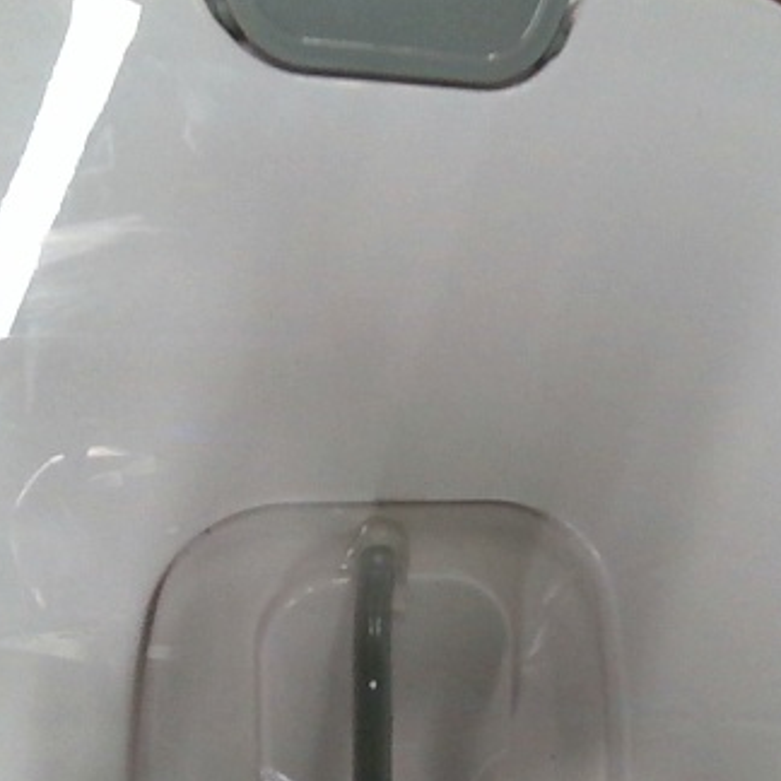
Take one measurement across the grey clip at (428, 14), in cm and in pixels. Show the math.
Real size ~ 5.8 cm
Opposite edges: (232, 14), (562, 14)
Apparent size = 562 - 232 = 330 px
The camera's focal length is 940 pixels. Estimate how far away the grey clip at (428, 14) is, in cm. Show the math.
Distance from the camera = focal length * real size / apparent size = 940 * 5.8 / 330 = 16.5 cm
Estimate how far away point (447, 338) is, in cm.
18.3
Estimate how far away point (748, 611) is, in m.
0.196
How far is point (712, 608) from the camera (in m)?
0.196
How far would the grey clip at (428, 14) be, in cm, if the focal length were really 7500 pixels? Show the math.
Distance from the camera = focal length * real size / apparent size = 7500 * 5.8 / 330 = 131.8 cm
